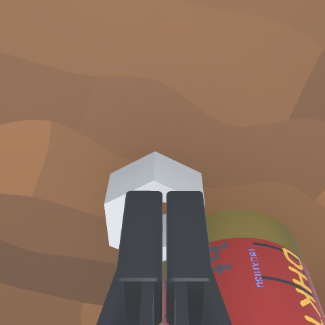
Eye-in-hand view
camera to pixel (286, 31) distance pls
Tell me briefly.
I'd say 113 mm.
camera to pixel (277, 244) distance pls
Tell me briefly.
I'd say 138 mm.
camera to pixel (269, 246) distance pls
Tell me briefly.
I'd say 136 mm.
